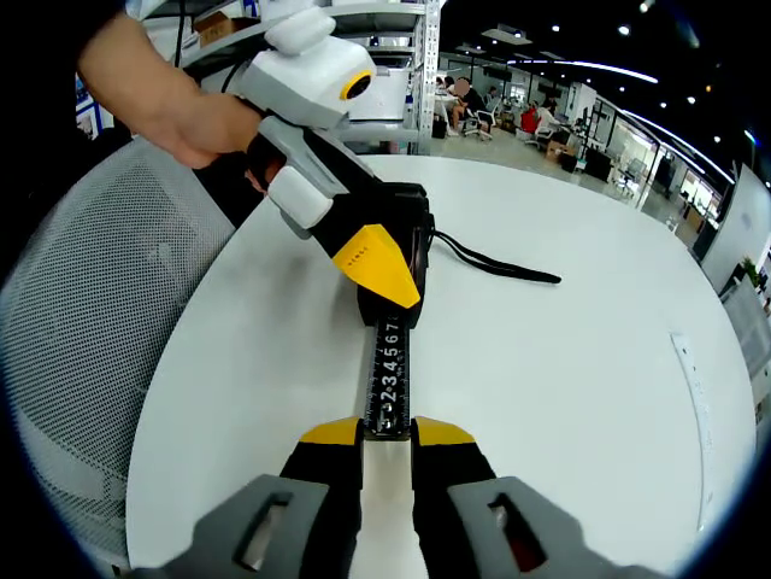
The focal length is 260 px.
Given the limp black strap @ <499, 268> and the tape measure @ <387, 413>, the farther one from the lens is the limp black strap.
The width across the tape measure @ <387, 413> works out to 2.1 cm.
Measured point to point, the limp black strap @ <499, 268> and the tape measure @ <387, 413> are 17.7 cm apart.
